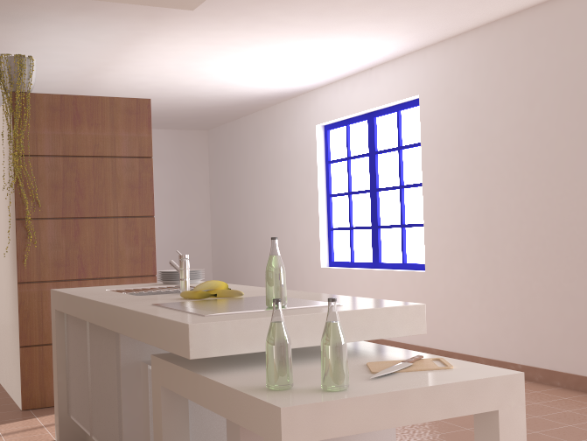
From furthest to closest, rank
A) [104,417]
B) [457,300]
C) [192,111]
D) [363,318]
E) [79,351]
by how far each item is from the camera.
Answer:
[192,111] > [457,300] > [79,351] > [104,417] > [363,318]

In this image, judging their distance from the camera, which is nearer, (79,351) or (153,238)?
(79,351)

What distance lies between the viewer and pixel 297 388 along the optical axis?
6.52 feet

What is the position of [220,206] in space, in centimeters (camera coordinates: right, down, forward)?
(-96, -18, 1016)

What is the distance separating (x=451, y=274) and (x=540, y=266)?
924 millimetres

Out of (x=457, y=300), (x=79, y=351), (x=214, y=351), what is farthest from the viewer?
(x=457, y=300)

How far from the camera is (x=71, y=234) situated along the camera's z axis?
4.99 m

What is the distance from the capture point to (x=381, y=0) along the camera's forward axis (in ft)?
16.1

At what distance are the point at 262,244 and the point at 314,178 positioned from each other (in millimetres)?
1452

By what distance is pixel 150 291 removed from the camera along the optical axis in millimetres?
3722

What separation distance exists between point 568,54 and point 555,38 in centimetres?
17

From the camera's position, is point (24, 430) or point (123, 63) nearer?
point (24, 430)

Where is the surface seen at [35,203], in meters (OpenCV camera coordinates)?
(-1.63, -0.11, 4.89)

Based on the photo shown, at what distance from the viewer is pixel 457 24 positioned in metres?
5.54

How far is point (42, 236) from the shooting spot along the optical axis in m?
4.91

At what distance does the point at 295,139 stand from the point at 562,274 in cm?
385

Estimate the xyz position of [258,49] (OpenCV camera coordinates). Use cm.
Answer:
(-27, -133, 606)

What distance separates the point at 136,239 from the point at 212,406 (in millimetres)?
3172

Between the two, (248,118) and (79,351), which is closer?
(79,351)

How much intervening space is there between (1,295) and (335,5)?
10.3 ft

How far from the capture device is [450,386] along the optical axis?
1987 millimetres

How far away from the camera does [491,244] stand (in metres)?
5.59

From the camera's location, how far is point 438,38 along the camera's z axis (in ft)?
19.4
